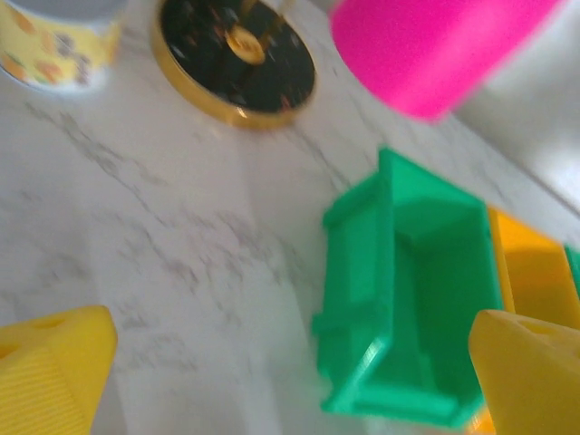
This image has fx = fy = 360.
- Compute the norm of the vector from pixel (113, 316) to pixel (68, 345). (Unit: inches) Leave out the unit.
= 5.6
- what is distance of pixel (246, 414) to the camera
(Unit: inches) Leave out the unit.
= 8.7
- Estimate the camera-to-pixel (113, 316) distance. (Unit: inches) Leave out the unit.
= 8.1
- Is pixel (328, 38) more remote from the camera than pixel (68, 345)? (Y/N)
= Y
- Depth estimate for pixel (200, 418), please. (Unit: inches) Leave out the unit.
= 8.1
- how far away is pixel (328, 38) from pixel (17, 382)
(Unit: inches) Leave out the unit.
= 17.7
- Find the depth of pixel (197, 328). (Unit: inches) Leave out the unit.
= 8.9
